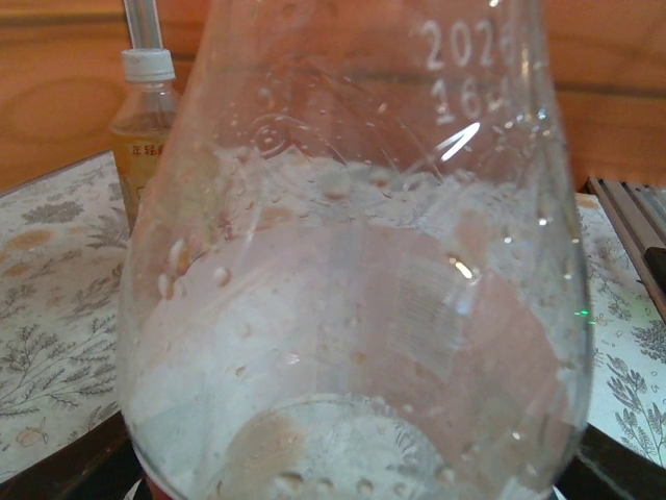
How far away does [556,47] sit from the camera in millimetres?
518

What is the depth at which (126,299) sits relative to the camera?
31.6 cm

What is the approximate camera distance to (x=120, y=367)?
0.268 metres

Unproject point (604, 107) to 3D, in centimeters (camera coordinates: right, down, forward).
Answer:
(36.3, -19.0, 54.0)

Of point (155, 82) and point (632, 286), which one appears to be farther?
point (632, 286)

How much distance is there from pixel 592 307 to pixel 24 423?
1.363ft

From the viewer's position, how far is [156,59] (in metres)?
0.251

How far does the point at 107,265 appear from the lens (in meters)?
0.372

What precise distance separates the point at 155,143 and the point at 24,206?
1.042ft

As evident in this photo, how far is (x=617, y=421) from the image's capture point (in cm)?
24.7

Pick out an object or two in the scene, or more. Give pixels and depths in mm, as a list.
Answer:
- amber bottle (142,141): 261 mm

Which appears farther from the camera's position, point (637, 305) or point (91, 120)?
point (91, 120)

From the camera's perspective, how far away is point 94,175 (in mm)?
549

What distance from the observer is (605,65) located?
1.692 ft

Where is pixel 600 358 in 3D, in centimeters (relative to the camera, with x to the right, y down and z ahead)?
(19.3, 7.9, 29.1)

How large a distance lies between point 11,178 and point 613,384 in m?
0.706

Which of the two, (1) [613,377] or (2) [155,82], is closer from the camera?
(2) [155,82]

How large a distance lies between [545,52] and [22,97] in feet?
2.265
